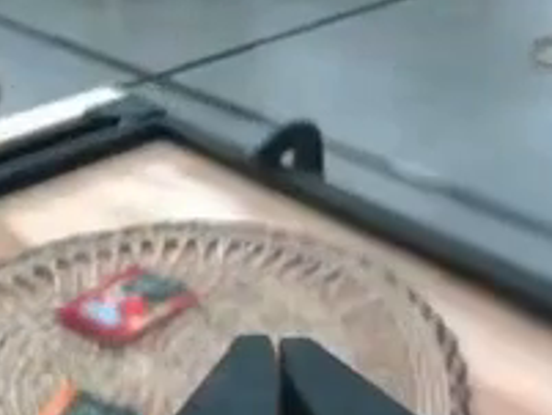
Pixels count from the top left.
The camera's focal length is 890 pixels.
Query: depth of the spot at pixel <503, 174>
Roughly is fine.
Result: The spot at pixel <503, 174> lies at roughly 276 centimetres from the camera.
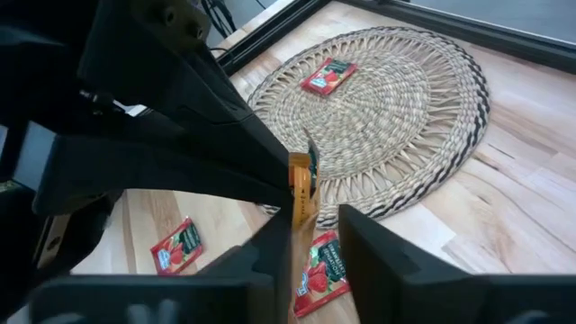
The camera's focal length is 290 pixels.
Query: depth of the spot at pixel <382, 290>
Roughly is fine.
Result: The spot at pixel <382, 290> lies at roughly 7 centimetres from the camera.
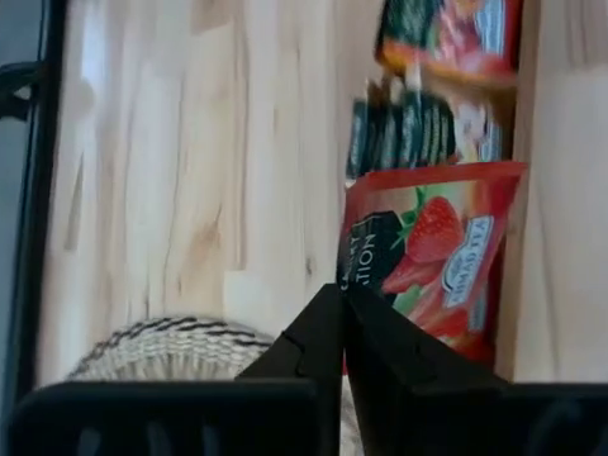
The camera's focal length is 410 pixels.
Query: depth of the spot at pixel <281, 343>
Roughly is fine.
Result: The spot at pixel <281, 343> lies at roughly 7 centimetres from the camera.
